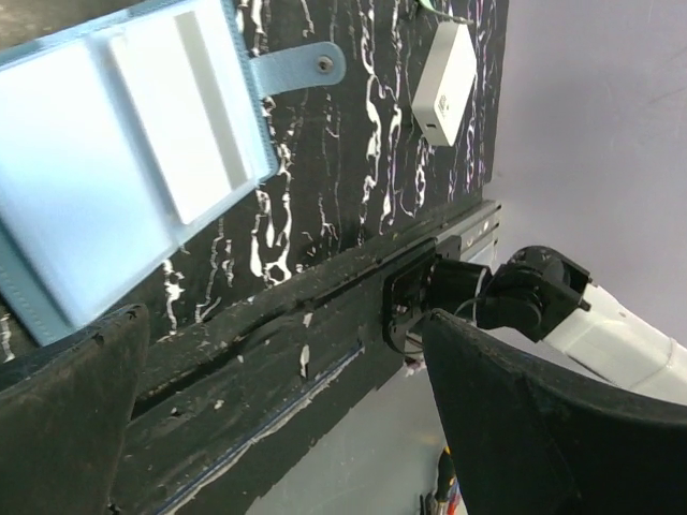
(1) the depth at the card holder at pixel (59, 193)? A rough figure will do.
Solution: 16 cm
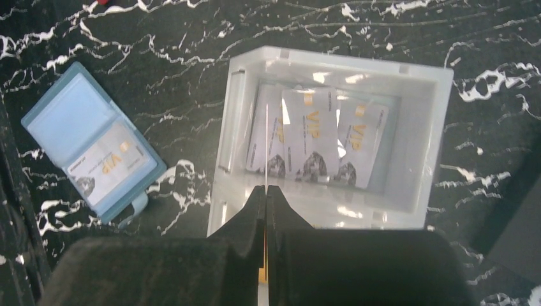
(2) the depth at the credit card at pixel (266, 145)? A rough figure will do.
Solution: 29 cm
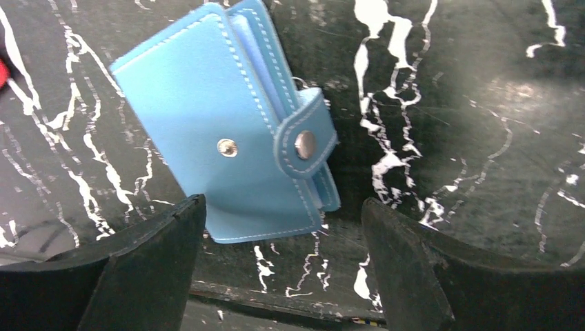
(3) the depth at the card holder at pixel (227, 131)? A rough figure will do.
Solution: 13 cm
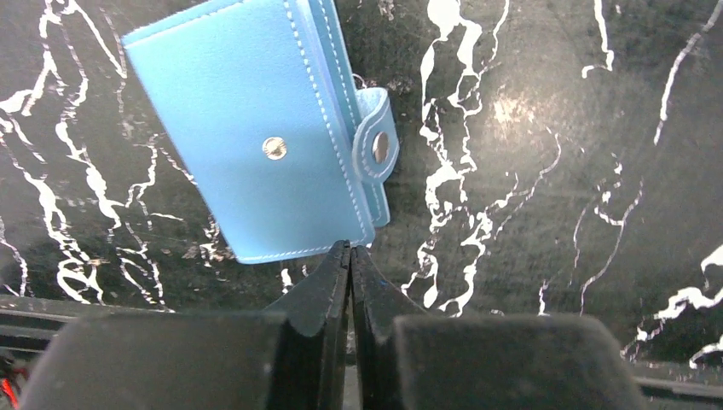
(4) the depth at the card holder at pixel (248, 145)? A rough figure will do.
Solution: 14 cm
